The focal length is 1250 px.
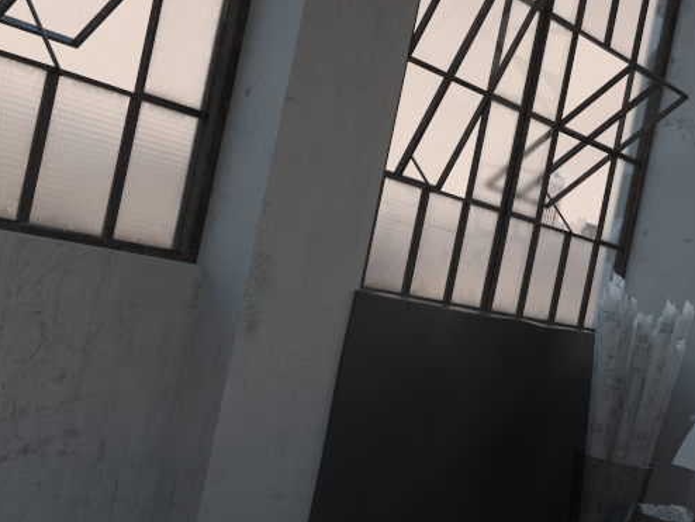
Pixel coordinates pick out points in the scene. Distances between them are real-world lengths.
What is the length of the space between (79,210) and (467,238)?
205 cm

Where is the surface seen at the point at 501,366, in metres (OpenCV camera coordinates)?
(0.63, 0.43, 5.11)

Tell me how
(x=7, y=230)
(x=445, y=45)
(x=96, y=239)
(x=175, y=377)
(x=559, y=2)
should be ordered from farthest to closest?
(x=559, y=2) → (x=445, y=45) → (x=175, y=377) → (x=96, y=239) → (x=7, y=230)

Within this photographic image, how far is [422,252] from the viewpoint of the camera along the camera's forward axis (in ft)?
16.4

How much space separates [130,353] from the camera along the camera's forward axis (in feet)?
12.4

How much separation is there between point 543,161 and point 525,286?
577mm

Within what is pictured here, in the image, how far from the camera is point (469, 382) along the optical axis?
4.92 metres

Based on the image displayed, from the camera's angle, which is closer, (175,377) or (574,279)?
(175,377)

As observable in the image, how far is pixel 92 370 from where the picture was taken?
3.68 m

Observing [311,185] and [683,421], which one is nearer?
[311,185]

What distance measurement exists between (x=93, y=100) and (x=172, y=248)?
56 cm

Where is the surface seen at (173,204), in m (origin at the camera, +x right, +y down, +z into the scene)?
(-0.54, -0.18, 3.93)

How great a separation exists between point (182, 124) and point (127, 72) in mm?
14457

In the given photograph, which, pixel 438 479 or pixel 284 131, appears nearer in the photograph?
pixel 284 131

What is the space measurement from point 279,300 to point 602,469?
199cm

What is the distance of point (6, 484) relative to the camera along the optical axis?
351 centimetres

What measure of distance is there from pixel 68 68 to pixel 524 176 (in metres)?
12.7

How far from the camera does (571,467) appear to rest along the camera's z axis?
571 centimetres

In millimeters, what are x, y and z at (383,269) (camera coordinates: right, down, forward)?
(140, 33, 4822)

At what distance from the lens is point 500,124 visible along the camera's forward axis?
530cm

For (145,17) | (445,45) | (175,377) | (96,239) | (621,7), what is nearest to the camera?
(96,239)

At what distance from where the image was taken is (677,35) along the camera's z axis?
638 cm

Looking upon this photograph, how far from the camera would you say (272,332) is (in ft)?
13.1
